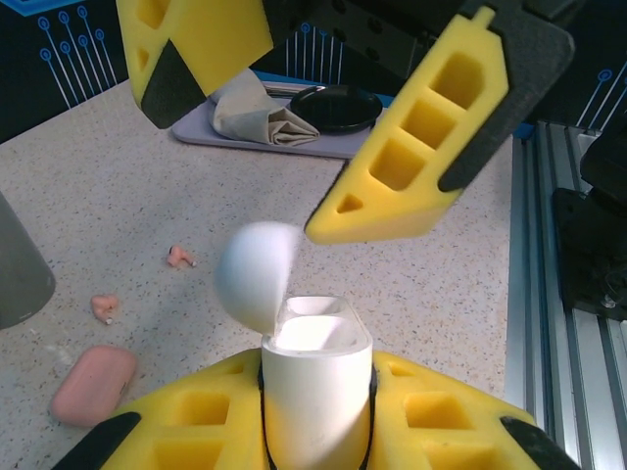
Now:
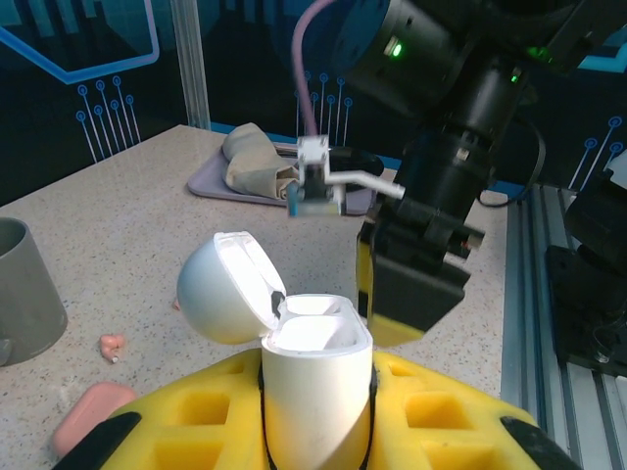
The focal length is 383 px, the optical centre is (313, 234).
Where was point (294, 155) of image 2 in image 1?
[285, 95]
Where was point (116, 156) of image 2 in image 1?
[91, 100]
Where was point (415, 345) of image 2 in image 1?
[420, 295]
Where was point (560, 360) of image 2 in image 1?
[566, 306]
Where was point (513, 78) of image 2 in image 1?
moved
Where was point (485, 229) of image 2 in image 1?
[489, 172]
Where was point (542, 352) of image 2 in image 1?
[547, 299]
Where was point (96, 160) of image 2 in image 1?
[69, 105]
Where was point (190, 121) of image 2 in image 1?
hidden
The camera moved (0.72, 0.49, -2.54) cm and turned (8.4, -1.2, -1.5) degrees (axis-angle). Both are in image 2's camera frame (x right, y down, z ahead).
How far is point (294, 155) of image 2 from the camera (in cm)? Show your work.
Same point in image 1: (285, 95)
Lens distortion: small
Without the rotation = (285, 95) rotated by (-8.4, 1.2, 1.5) degrees = (297, 155)
Parallax in x = 297 - 294 = 3 px, too small to triangulate
Depth by eye ~ 74.3 cm
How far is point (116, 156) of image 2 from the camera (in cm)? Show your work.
Same point in image 1: (91, 100)
Lens distortion: small
Without the rotation = (91, 100) rotated by (-8.4, 1.2, 1.5) degrees = (113, 156)
Parallax in x = 113 - 116 = -3 px, too small to triangulate
Depth by eye ~ 72.3 cm
